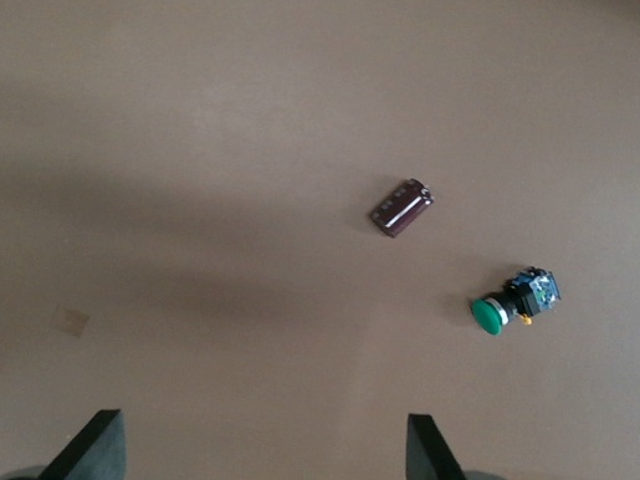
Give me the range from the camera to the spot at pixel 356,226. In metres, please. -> 0.455 metres.
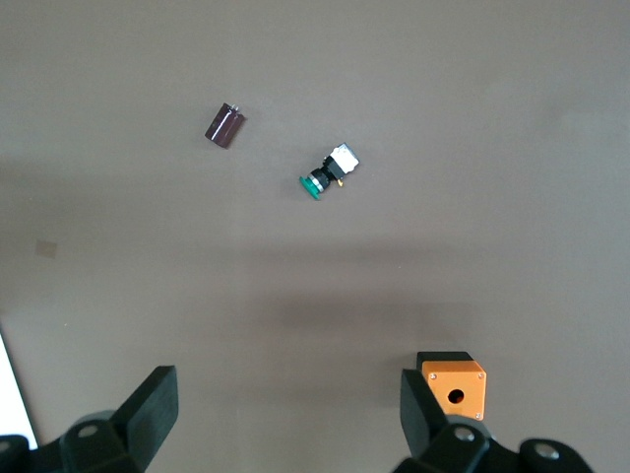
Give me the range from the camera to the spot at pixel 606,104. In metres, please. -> 0.511 metres.
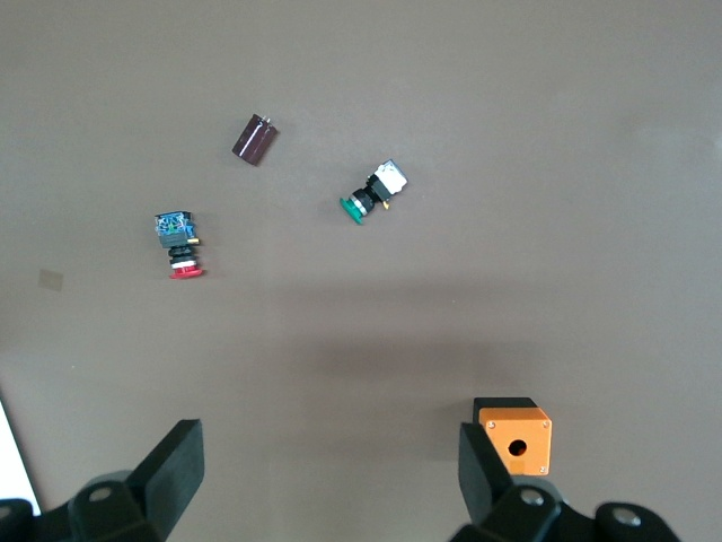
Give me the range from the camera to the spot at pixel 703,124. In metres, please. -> 0.517 metres.
